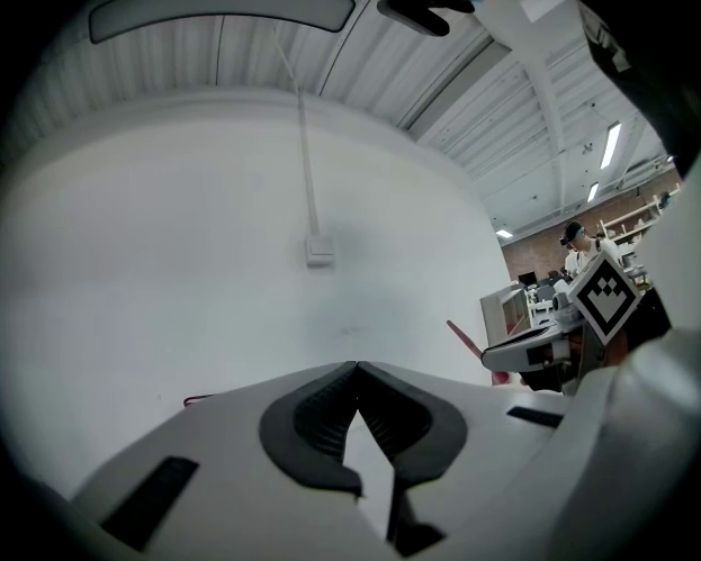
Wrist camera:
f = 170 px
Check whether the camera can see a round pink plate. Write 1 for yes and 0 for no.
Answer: 0
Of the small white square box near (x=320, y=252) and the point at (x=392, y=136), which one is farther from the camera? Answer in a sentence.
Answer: The point at (x=392, y=136) lies farther out.
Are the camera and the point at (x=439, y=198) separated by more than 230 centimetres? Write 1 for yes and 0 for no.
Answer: 0
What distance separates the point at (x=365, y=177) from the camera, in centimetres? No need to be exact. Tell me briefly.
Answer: About 73 centimetres.
